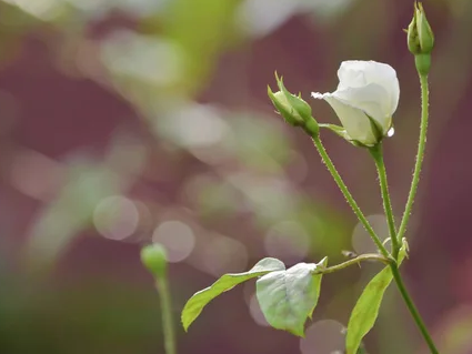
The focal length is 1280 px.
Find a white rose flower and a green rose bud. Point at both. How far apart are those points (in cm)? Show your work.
White rose flower: at (364, 100), depth ~ 44.4 cm
Green rose bud: at (420, 39), depth ~ 47.6 cm
Difference in the image plane ~ 3.4 cm
Depth difference = 47.6 - 44.4 = 3.2 cm
Straight-line distance = sqrt(difference in the image plane**2 + depth difference**2) = sqrt(3.4**2 + 3.2**2) = 4.7 cm
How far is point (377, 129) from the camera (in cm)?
44.8
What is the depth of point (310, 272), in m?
0.44
